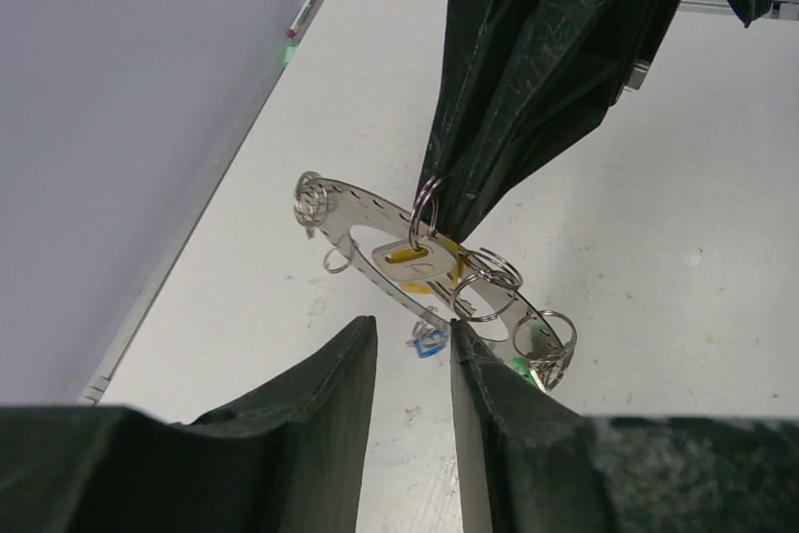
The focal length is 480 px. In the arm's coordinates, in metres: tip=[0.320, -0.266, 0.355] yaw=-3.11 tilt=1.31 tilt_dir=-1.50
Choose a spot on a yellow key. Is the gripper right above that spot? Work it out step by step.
Yellow key: at (411, 258)
Spot straight below the gripper: (485, 436)
Offset right in the image ≈ 0.000 m
Offset up in the image ≈ 0.022 m
Image right, in the arm's axes = (cos(yaw), sin(yaw)) = (cos(-3.11), sin(-3.11)) = (-1.000, -0.032)
Image up, in the arm's axes = (-sin(yaw), cos(yaw)) = (0.032, -1.000)
Move = offset right × image right + offset up × image up = 0.000 × (-1.000, -0.032) + 0.022 × (0.032, -1.000) = (0.001, -0.022) m
New position = tip + move = (0.320, -0.266) + (0.001, -0.022) = (0.321, -0.288) m
Distance to move = √(0.001² + (-0.022)²) = 0.022 m
Lined up (within 0.02 m)? 0.022 ≥ 0.02, so no
